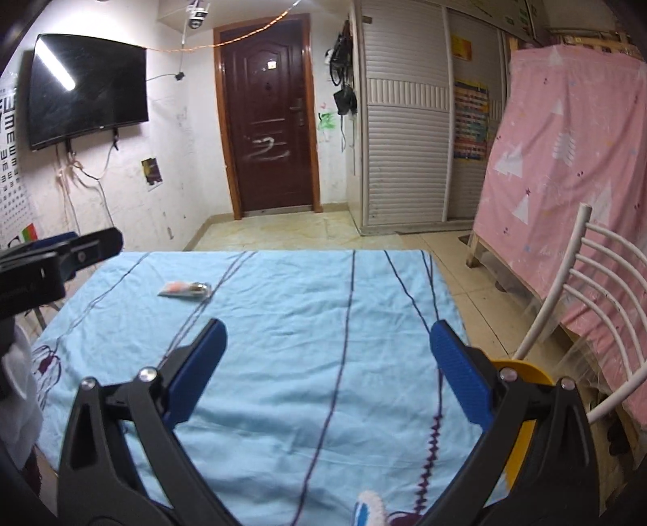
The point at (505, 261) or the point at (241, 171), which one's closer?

The point at (505, 261) is closer.

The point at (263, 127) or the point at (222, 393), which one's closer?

The point at (222, 393) is closer.

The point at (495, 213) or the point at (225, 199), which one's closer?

The point at (495, 213) is closer.

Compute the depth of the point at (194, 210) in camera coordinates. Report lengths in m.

Somewhere near 2.1 meters.

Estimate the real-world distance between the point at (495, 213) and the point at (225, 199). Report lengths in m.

Approximately 2.4 meters.

